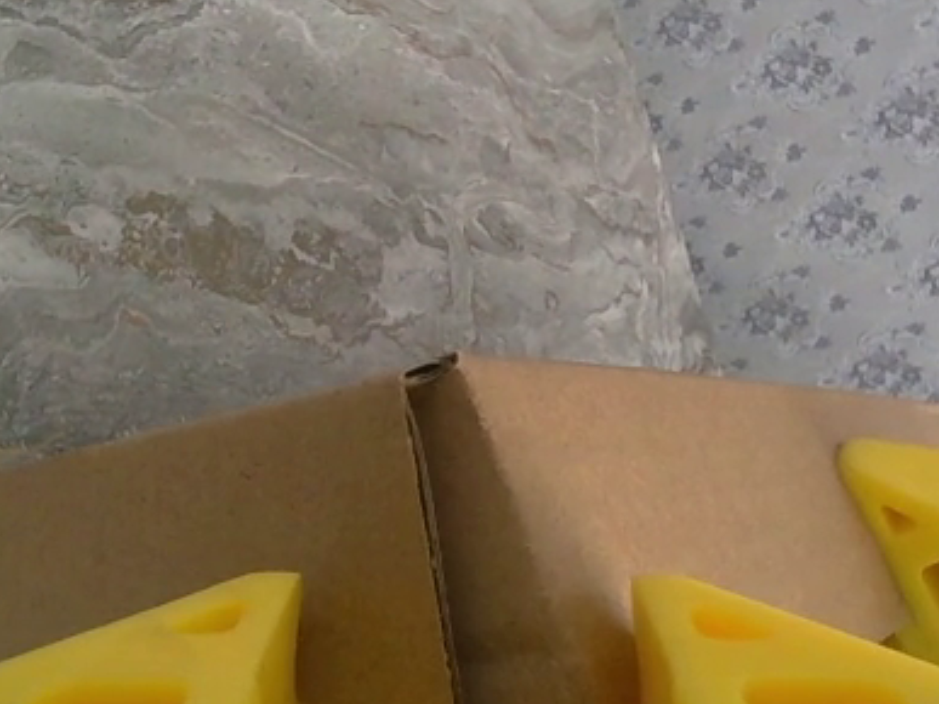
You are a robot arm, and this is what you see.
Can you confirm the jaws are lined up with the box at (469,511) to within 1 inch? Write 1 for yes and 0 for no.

1

